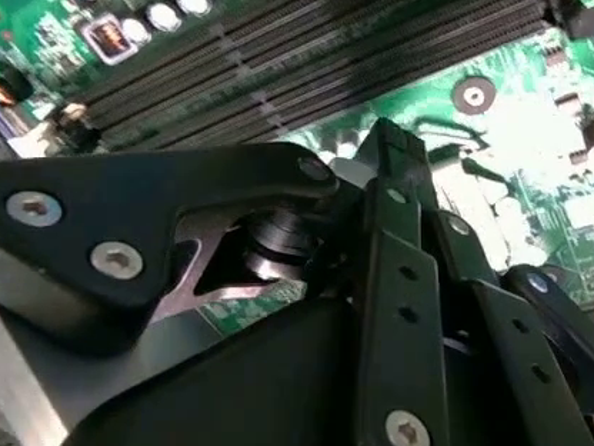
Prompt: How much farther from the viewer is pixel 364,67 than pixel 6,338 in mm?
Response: roughly 72 millimeters

